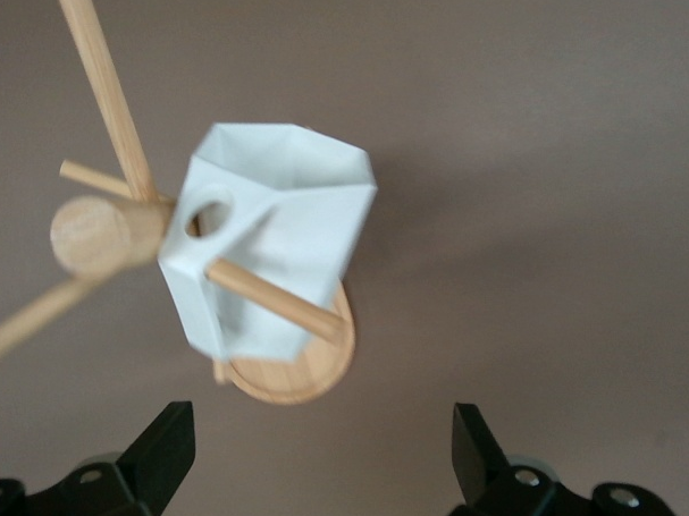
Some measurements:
A string stretched from the point at (362, 378) to the point at (528, 369) would measure 6.8 inches.
Relative to the camera, the point at (51, 365) sits at a depth of 17.1 inches.
In the real scene, the point at (51, 365) and the point at (619, 292) are separated by 22.8 inches, point to point.
